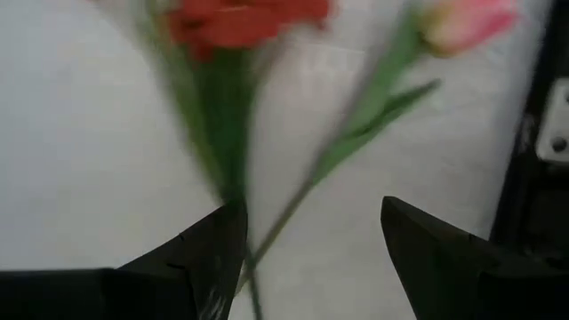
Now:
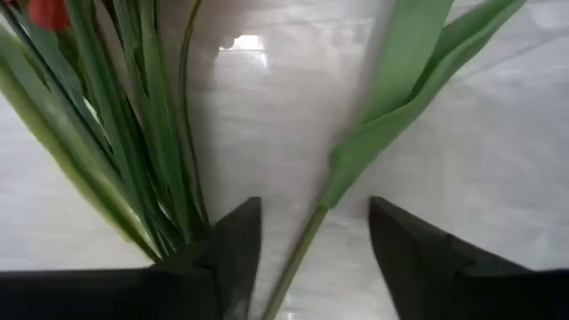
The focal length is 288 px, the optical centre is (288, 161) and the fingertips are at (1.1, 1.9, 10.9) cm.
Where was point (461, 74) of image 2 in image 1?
[396, 124]
